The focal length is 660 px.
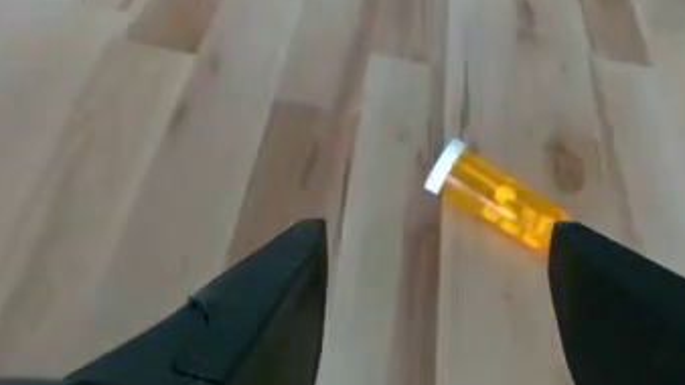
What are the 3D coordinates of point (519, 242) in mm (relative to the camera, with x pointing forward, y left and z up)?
(301, -82, -23)

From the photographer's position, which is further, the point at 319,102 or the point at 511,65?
the point at 511,65

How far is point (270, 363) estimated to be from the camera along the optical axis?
73mm

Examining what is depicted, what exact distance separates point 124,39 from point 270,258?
0.287 metres

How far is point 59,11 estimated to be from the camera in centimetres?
34.9

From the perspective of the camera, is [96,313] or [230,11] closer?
[96,313]

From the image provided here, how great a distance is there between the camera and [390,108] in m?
0.342

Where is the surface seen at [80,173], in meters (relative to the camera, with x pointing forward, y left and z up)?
(0.291, 0.112, 0.009)

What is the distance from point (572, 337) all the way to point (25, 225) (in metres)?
0.238

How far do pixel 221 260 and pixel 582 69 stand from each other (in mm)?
246

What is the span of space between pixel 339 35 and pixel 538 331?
19.5cm

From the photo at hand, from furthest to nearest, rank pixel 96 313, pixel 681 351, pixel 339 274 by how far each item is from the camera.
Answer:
1. pixel 339 274
2. pixel 96 313
3. pixel 681 351

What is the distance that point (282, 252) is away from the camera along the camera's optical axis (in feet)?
0.307

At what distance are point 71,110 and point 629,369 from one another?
28.8 centimetres

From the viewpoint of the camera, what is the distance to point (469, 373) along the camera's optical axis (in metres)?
0.261

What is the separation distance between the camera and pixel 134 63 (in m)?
0.335

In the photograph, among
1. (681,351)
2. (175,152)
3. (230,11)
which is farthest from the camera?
(230,11)

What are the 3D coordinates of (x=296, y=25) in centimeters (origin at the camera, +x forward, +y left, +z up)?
(37.1, 2.5, 9.6)

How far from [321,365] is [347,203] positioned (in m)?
0.077

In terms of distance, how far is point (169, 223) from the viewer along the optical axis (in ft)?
0.928

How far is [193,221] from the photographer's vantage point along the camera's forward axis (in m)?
0.284

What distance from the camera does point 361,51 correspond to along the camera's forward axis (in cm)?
36.6

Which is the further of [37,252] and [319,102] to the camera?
[319,102]
